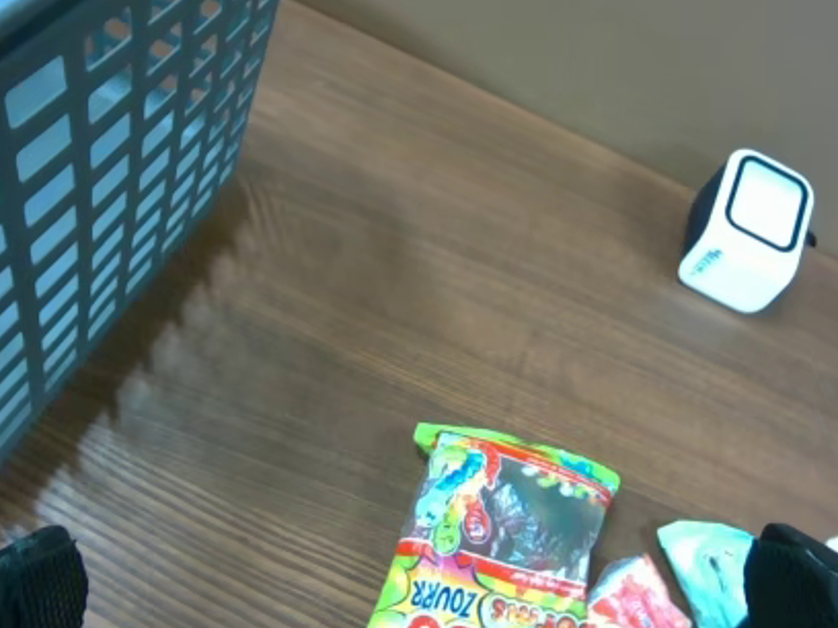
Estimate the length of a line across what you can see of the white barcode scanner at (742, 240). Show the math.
Real span ≈ 13.8 cm
Edge pixels: (713, 299), (780, 165)
Span in the image = √((780 − 713)² + (299 − 165)²) = 150 px
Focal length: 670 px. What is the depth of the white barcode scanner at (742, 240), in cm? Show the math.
Depth = focal length × real span ÷ span in the image = 670 × 13.8 ÷ 150 = 61.6 cm
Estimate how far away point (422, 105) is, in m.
0.654
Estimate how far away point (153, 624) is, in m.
0.338
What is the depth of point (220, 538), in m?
0.371
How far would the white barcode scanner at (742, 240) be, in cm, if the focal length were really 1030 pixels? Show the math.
Depth = focal length × real span ÷ span in the image = 1030 × 13.8 ÷ 150 = 94.8 cm
